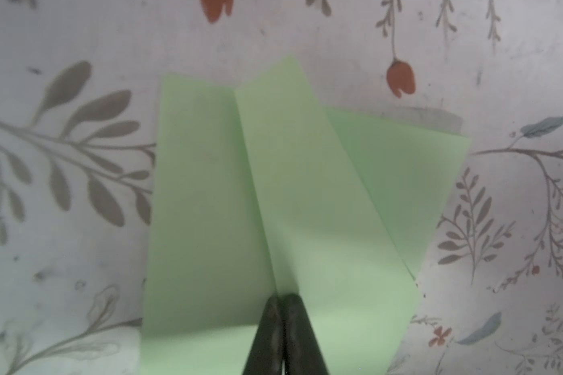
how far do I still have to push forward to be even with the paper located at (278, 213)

Estimated 6 mm.

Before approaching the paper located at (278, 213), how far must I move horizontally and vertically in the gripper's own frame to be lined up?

You'd move 2 mm to the left and 35 mm up.

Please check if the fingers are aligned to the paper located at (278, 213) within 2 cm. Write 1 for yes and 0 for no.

0

